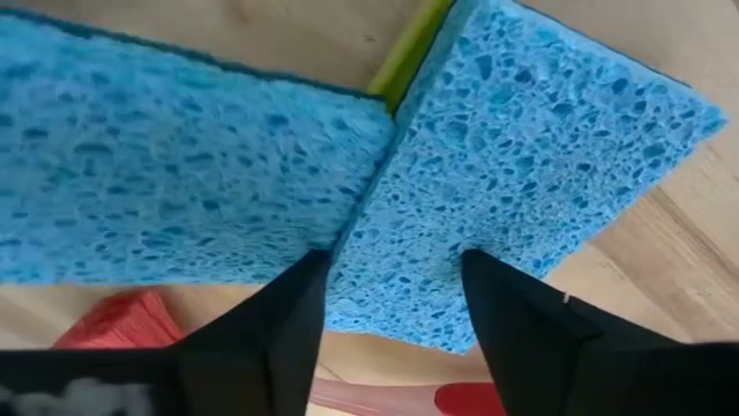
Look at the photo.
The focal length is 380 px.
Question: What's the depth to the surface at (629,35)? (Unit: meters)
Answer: 0.085 meters

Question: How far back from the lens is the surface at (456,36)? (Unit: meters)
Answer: 0.070 meters

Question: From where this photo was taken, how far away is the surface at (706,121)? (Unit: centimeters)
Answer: 8.2 centimeters

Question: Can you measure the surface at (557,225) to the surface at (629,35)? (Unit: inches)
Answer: 1.9 inches

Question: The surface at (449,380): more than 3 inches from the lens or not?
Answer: yep

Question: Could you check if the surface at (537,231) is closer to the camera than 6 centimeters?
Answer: nope

